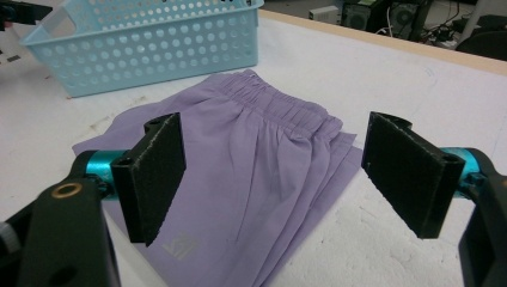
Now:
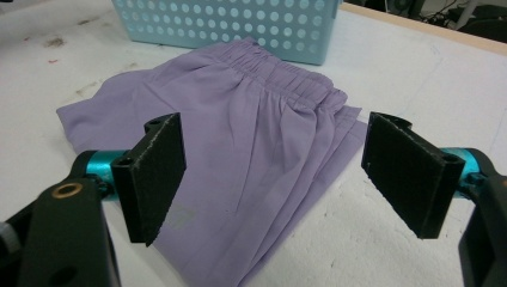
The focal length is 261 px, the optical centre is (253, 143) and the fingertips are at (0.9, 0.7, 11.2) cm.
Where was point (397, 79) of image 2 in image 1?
[392, 103]
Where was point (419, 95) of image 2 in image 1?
[414, 117]
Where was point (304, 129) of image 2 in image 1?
[299, 159]
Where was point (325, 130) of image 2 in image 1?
[321, 158]
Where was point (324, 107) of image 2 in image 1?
[320, 134]
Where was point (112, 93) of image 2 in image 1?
[123, 128]
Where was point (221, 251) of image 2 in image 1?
[222, 279]
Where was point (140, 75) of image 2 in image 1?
[148, 110]
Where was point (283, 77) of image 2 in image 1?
[281, 107]
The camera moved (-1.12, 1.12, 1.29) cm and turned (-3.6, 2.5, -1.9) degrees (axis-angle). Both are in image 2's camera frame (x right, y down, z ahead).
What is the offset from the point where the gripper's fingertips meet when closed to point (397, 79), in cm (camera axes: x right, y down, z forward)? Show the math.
Match in image 1: (392, 103)
Lens distortion: small
Corrected for the turn = (392, 103) rotated by (3.6, -2.5, 1.9) degrees = (381, 92)
Shift in x = 381 − 397 = -16 px
Pixels from centre = 381 − 253 = 128 px
Depth = (focal length × move right − pixels from centre × move ahead) ÷ shift = (261 × (-1.12) − 128 × 1.29) ÷ (-16) = (-292.32 − 165.12) ÷ (-16) = -457.44 ÷ (-16) = 28.6 cm
Right of the camera ≈ 16.0 cm
Down from the camera ≈ -7.0 cm
From the fingertips = (right, down, depth) − fingertips = (16.0, -7.0, 28.6) − (0.9, 0.7, 11.2) = (15.1, -7.7, 17.4) cm
Between the fingers? no
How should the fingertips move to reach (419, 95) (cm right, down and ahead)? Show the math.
Match in image 1: (414, 117)
Lens distortion: small
Corrected for the turn = (414, 117) rotated by (3.6, -2.5, 1.9) degrees = (401, 106)
Shift in x = 401 − 419 = -18 px
Pixels from centre = 401 − 253 = 148 px
Depth = (focal length × move right − pixels from centre × move ahead) ÷ shift = (261 × (-1.12) − 148 × 1.29) ÷ (-18) = (-292.32 − 190.92) ÷ (-18) = -483.24 ÷ (-18) = 26.8 cm
Right of the camera ≈ 17.2 cm
Down from the camera ≈ -5.0 cm
From the fingertips = (right, down, depth) − fingertips = (17.2, -5.0, 26.8) − (0.9, 0.7, 11.2) = (16.3, -5.7, 15.6) cm
Between the fingers? no
